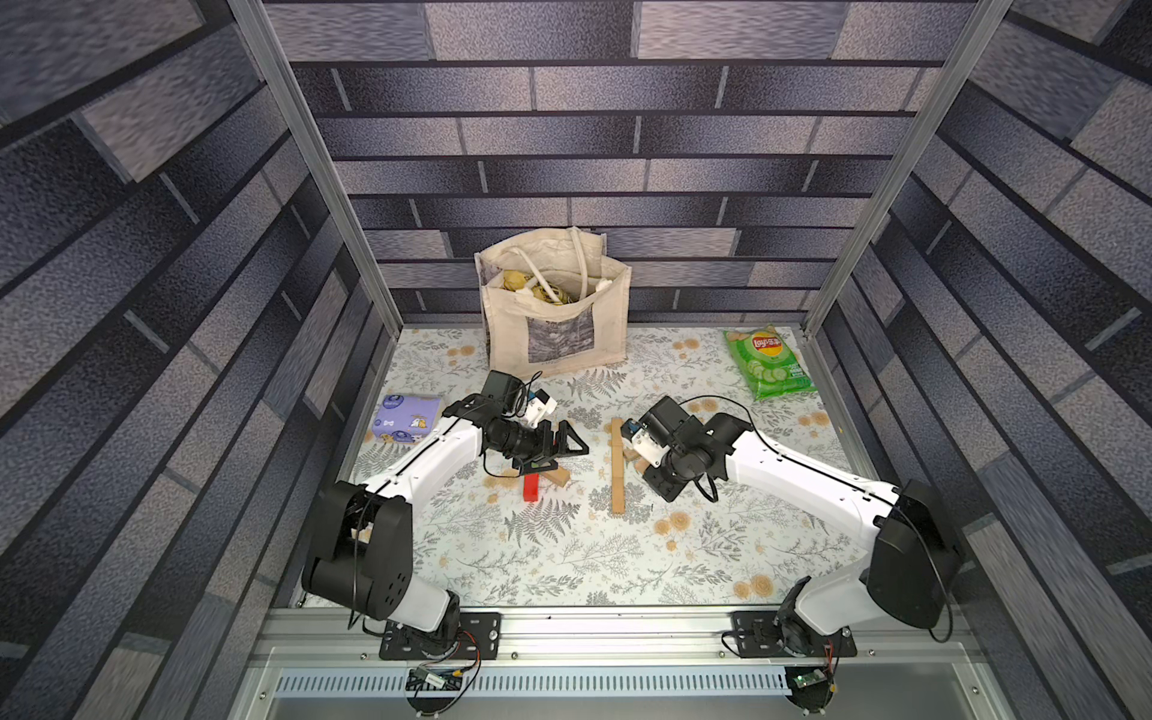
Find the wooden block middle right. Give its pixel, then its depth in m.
(618, 484), 0.936 m
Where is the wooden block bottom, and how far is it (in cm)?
(617, 461), 96.5 cm
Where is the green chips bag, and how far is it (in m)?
(764, 358), 1.078 m
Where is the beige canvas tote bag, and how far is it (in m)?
(551, 297), 0.958 m
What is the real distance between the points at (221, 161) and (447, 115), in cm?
38.5
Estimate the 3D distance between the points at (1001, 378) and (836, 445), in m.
0.350
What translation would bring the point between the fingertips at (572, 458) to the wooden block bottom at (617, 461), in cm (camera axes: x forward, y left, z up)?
13.2, -9.7, -3.5
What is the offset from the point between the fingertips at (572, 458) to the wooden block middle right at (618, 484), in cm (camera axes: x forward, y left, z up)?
10.3, -9.8, -7.7
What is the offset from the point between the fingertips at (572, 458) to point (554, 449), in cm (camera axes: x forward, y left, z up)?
-8.8, 2.9, 3.5
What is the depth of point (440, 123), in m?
0.855
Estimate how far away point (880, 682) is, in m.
0.723
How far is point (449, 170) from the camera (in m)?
0.930
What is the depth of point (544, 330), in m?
0.942
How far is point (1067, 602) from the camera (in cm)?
61.2
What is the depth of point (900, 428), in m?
0.924
